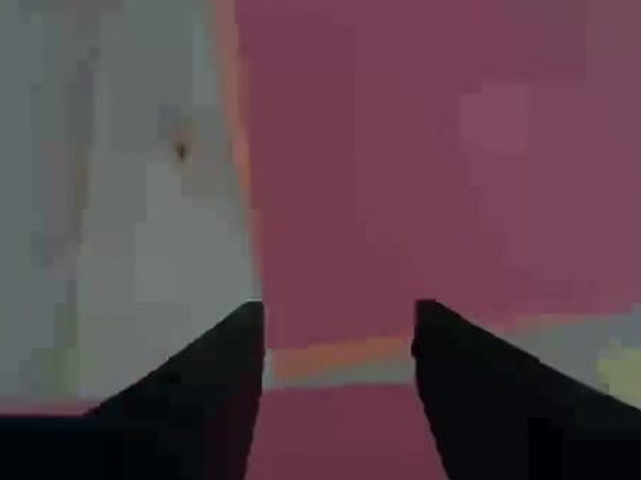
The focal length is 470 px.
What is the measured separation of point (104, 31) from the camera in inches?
8.11

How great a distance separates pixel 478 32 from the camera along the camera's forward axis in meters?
0.222

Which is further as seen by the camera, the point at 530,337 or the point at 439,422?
the point at 530,337

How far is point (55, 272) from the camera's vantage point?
6.44 inches

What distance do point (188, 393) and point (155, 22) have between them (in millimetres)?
200

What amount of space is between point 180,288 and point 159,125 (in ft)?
0.234

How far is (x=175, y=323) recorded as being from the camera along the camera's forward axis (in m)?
0.161

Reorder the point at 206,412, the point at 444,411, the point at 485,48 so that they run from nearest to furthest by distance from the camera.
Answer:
the point at 206,412
the point at 444,411
the point at 485,48

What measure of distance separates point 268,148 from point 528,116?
0.113 m

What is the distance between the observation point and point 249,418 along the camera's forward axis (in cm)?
8.7

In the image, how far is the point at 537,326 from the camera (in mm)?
175

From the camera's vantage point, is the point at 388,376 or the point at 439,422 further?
the point at 388,376

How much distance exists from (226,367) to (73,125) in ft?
0.528

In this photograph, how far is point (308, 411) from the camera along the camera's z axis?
15.7 centimetres

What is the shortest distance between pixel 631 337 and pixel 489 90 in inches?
4.46

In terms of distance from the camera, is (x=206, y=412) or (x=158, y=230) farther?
(x=158, y=230)

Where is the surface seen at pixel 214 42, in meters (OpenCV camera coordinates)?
(-0.048, -0.089, 0.208)

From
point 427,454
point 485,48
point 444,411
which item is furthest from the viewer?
point 485,48

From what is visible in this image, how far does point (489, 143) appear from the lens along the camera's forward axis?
7.94 inches

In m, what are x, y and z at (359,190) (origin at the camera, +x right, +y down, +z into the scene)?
(0.015, -0.020, 0.189)

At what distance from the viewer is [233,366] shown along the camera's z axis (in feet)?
0.239

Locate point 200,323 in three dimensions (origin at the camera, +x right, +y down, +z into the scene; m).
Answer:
(-0.043, 0.029, 0.163)

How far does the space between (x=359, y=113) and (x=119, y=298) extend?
0.122 m
